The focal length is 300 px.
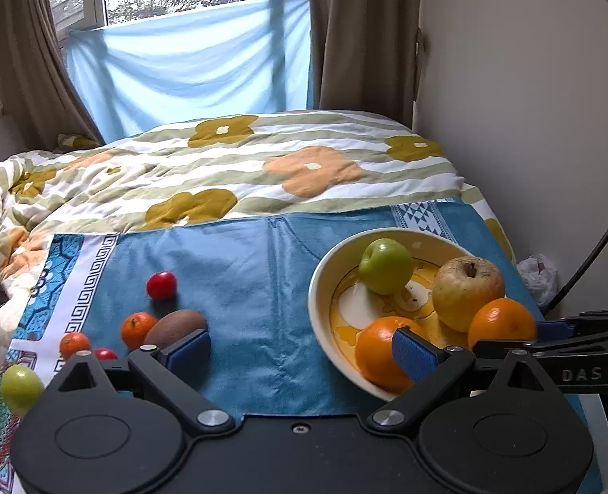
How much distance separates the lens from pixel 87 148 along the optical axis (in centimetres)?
123.0

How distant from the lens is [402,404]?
6.4 cm

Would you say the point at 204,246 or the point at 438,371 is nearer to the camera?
the point at 438,371

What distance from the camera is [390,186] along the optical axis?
0.79 m

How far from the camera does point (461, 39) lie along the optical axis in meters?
0.82

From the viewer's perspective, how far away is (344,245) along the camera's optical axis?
0.978 feet

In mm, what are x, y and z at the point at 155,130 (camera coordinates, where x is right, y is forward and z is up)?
(-637, 1105, 515)

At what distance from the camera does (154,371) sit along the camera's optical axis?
77mm

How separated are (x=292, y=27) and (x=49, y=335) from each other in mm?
1548

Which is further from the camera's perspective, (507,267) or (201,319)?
(507,267)

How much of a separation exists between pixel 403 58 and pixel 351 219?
49.13 inches

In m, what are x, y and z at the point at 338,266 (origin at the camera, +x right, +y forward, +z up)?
(0.034, 0.295, -0.019)

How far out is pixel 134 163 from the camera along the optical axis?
0.93 meters

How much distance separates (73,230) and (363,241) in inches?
33.43

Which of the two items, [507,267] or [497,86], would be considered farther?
[497,86]

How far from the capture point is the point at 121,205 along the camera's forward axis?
2.521ft

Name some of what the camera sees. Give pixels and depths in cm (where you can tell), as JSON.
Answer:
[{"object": "cream bowl", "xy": [318, 284], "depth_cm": 26.4}, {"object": "kiwi", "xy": [175, 325], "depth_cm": 22.7}, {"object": "flowered quilt", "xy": [306, 176], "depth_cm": 82.2}, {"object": "orange", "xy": [379, 349], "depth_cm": 19.6}, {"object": "yellowish apple", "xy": [467, 294], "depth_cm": 22.0}, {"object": "green fruit", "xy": [21, 389]}]

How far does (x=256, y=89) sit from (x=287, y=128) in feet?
1.72
